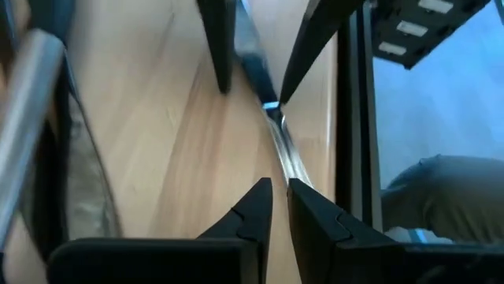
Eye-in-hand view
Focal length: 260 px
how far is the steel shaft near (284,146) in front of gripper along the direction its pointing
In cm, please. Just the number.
4.7
